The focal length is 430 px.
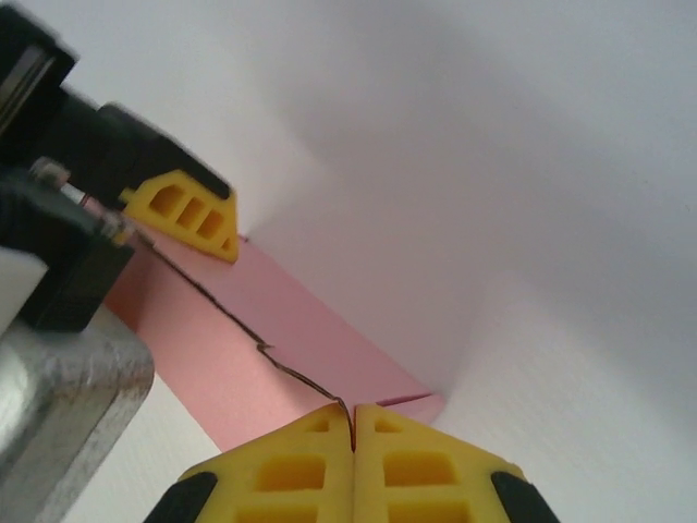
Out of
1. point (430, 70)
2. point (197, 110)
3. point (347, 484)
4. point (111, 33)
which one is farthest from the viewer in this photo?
point (111, 33)

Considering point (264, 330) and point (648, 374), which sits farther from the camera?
point (648, 374)

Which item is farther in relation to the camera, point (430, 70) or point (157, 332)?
point (430, 70)

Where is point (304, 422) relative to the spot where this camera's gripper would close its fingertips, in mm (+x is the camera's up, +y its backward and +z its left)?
(5, 12, 10)

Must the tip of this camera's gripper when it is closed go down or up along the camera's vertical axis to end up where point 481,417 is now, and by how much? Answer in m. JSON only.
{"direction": "down", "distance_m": 0.036}

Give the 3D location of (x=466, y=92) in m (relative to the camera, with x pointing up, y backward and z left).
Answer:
(0.094, -0.235, -0.065)

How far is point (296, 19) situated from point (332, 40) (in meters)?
0.039

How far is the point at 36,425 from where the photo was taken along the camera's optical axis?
6.6cm

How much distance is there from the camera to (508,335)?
7.83 inches

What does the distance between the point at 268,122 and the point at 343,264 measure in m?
0.116

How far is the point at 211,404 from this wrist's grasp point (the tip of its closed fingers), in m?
0.054

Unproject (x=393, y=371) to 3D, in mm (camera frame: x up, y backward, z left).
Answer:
(-51, -199, -20)

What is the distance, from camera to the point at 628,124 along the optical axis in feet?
0.657

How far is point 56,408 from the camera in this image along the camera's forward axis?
6.7cm

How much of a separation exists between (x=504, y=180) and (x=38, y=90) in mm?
192

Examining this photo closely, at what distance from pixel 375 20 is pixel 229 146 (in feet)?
0.415

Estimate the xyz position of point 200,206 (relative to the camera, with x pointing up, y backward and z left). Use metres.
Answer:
(0.020, -0.153, 0.054)

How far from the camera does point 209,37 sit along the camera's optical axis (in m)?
0.326

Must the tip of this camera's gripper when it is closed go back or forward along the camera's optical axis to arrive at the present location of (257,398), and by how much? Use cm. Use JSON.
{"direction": "forward", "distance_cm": 2.7}

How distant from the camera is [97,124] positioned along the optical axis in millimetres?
114

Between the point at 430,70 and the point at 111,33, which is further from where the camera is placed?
the point at 111,33

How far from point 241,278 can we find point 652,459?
0.181 metres

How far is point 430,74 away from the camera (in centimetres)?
24.6

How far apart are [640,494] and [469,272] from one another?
11.2 cm

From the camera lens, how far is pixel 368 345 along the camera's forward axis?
0.212m

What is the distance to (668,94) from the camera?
197mm

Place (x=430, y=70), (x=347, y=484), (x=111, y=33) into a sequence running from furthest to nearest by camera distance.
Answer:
(x=111, y=33)
(x=430, y=70)
(x=347, y=484)
